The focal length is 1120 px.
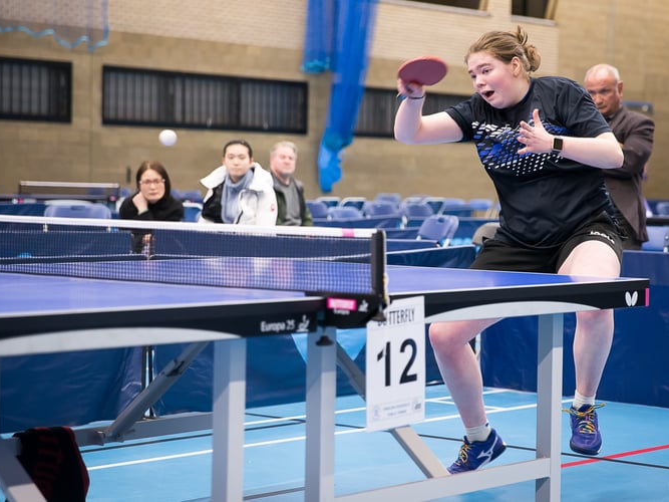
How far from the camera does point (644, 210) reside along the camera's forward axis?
19.5 feet

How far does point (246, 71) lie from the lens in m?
20.3

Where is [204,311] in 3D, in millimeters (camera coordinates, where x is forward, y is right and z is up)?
(2281, -267, -124)

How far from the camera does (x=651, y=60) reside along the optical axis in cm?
2633

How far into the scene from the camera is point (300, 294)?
2.66m

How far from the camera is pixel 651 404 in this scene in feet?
20.0

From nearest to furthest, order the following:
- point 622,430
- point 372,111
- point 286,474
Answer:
point 286,474, point 622,430, point 372,111

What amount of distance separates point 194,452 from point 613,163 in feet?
7.51

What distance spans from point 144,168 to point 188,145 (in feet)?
41.0

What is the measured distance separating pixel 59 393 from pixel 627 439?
2.65 meters

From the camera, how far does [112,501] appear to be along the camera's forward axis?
3.96 metres

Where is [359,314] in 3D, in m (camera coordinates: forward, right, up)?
(2.49, 0.06, -0.14)

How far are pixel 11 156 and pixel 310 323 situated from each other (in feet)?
53.0

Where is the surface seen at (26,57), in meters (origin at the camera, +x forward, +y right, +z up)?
(17.85, -4.94, 3.10)

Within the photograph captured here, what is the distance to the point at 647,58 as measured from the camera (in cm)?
2622

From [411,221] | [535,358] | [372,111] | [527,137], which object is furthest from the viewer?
[372,111]

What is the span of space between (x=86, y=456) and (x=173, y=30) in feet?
50.6

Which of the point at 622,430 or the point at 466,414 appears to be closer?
the point at 466,414

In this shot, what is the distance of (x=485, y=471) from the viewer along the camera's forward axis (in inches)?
128

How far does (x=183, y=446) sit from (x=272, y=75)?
16172mm

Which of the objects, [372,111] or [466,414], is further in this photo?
[372,111]

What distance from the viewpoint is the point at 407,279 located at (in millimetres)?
3312

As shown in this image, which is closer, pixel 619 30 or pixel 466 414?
pixel 466 414
